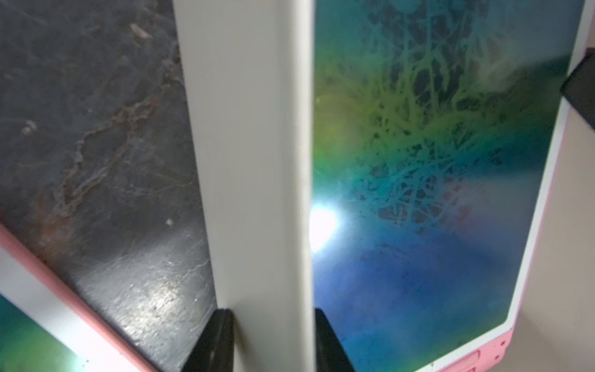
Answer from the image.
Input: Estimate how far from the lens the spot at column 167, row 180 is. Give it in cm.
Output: 10.0 centimeters
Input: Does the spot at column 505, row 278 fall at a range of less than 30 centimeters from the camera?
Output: Yep
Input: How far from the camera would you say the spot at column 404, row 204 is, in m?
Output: 0.143 meters
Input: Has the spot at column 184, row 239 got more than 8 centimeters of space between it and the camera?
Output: Yep
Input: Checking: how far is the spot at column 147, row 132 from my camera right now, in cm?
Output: 9.4 centimeters
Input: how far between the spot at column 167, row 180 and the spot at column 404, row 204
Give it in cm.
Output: 10.3 centimeters
